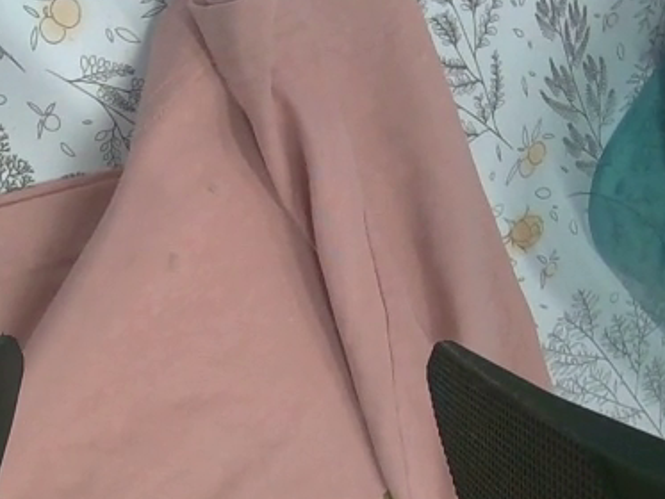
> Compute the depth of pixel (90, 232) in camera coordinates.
247 mm.
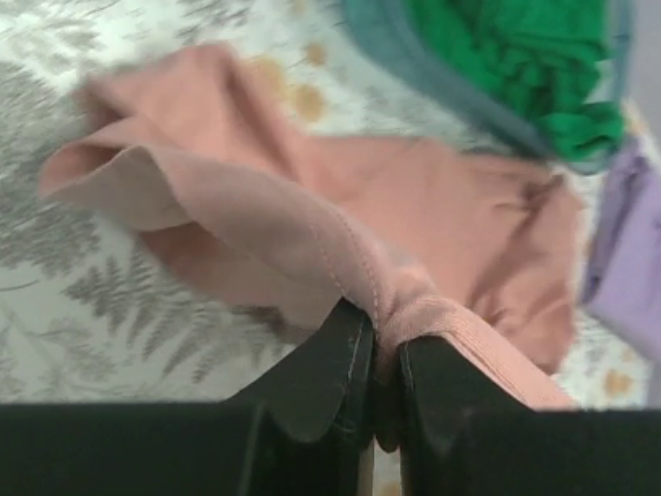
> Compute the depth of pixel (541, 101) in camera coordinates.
586 mm.
